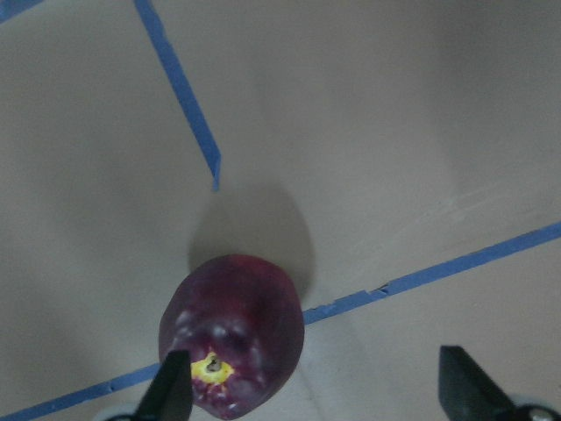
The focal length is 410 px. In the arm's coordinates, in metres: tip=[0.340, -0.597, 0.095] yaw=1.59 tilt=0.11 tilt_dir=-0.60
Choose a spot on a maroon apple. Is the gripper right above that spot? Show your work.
Maroon apple: at (234, 311)
Spot straight below the gripper: (311, 271)
Offset right in the picture ≈ -0.036 m
Offset up in the picture ≈ 0.005 m (measured parallel to the ground, though from here the point appears below the landing spot)
Picture right, in the arm's axes = (cos(yaw), sin(yaw)) = (cos(1.59), sin(1.59)) = (-0.019, 1.000)
Picture up, in the arm's axes = (-sin(yaw), cos(yaw)) = (-1.000, -0.019)
Move = offset right × picture right + offset up × picture up = -0.036 × (-0.019, 1.000) + 0.005 × (-1.000, -0.019) = (-0.004, -0.036) m
Target = tip + move = (0.340, -0.597) + (-0.004, -0.036) = (0.336, -0.633) m
Length of the move = √((-0.004)² + (-0.036)²) = 0.036 m
Lined up (within 0.02 m)? 0.036 ≥ 0.02, so no
